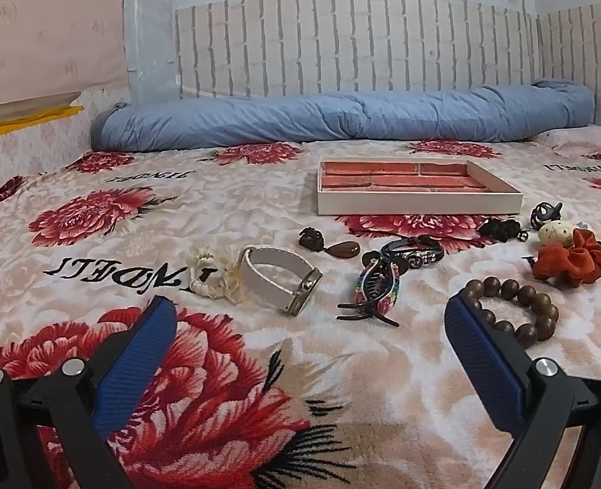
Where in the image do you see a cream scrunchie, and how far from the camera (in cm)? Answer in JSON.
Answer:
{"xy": [211, 270], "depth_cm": 31.2}

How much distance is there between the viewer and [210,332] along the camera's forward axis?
25.1 cm

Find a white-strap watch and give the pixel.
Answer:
(280,281)

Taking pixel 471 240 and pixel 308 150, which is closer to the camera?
pixel 471 240

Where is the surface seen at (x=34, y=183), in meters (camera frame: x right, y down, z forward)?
(-0.783, -0.149, 0.712)

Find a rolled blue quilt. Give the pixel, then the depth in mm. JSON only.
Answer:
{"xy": [341, 122], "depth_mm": 986}

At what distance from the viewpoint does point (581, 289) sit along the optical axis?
244 millimetres

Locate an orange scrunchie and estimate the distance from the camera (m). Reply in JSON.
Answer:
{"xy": [571, 262], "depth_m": 0.238}

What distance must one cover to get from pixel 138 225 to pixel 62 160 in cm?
75.4

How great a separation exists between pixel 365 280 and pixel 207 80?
138.6cm

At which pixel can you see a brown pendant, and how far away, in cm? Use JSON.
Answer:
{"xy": [344, 249], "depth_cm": 37.3}

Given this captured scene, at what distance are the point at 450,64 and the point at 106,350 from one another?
64.10 inches

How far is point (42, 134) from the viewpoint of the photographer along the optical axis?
29.96 inches

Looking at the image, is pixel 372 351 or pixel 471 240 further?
pixel 471 240

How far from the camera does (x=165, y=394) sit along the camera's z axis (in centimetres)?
18.7

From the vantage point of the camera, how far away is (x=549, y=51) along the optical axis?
105.5 centimetres

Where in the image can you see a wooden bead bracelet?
(518, 307)

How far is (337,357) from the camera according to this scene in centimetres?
22.6

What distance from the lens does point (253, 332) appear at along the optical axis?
255 mm

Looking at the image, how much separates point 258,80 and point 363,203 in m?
1.135

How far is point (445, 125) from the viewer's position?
95.5 cm

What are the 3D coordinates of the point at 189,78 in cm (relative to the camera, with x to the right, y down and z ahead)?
(-52.6, -76.0, 132.2)

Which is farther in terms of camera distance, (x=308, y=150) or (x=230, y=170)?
(x=308, y=150)
